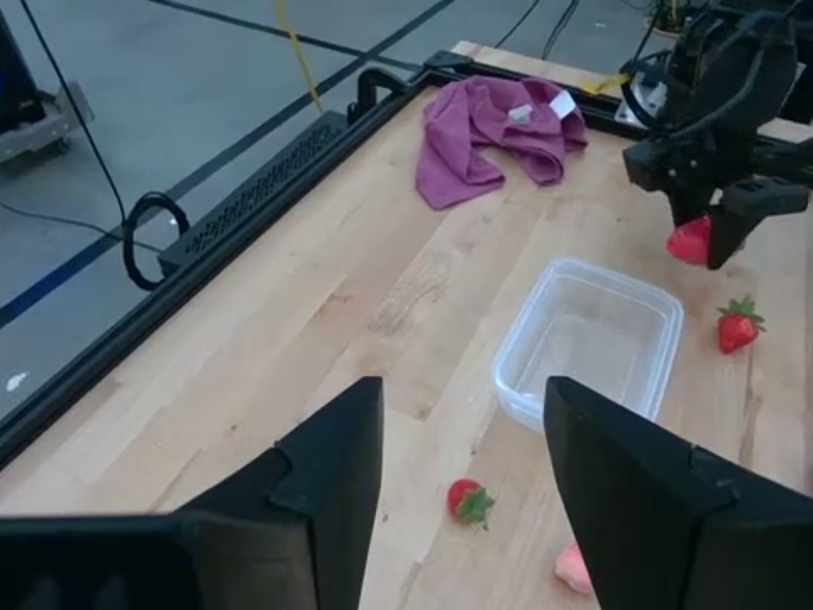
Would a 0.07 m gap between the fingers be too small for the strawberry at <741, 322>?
nope
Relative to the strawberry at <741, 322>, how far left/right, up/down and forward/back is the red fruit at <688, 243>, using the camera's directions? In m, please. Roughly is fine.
left by 0.03, up by 0.08 and forward by 0.04
